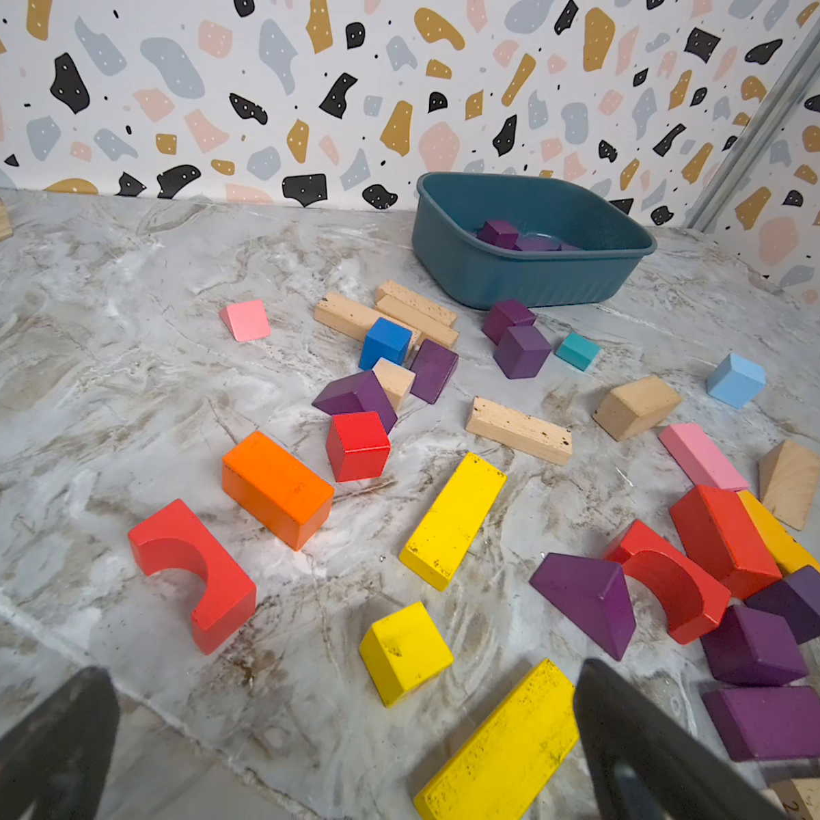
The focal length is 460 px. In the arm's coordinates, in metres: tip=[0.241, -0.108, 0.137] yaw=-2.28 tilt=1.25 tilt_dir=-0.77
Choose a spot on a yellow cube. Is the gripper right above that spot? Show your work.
Yellow cube: pixel (403, 650)
Where the gripper would land: (288, 788)
Gap right in the image ≈ 0.042 m
Gap up in the image ≈ 0.043 m
Image right, in the arm's axes = (cos(yaw), sin(yaw)) = (cos(-2.28), sin(-2.28)) = (-0.651, -0.759)
Image up, in the arm's axes = (-sin(yaw), cos(yaw)) = (0.759, -0.651)
Move = gap right · image right + gap up · image up = 0.042 · (-0.651, -0.759) + 0.043 · (0.759, -0.651) = (0.005, -0.060) m
Goal = tip + move = (0.241, -0.108) + (0.005, -0.060) = (0.246, -0.168) m
Length of the move = √(0.005² + (-0.060)²) = 0.060 m
Lined up (within 0.02 m)? 0.060 ≥ 0.02, so no
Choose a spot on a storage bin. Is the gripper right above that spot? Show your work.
Storage bin: pixel (514, 277)
Where the gripper would land: (288, 788)
Gap right in the image ≈ 0.173 m
Gap up in the image ≈ 0.357 m
Image right, in the arm's axes = (cos(yaw), sin(yaw)) = (cos(-2.28), sin(-2.28)) = (-0.651, -0.759)
Image up, in the arm's axes = (-sin(yaw), cos(yaw)) = (0.759, -0.651)
Move = gap right · image right + gap up · image up = 0.173 · (-0.651, -0.759) + 0.357 · (0.759, -0.651) = (0.158, -0.364) m
Goal = tip + move = (0.241, -0.108) + (0.158, -0.364) = (0.399, -0.472) m
Length of the move = √(0.158² + (-0.364)²) = 0.397 m
Lined up (within 0.02 m)? 0.397 ≥ 0.02, so no
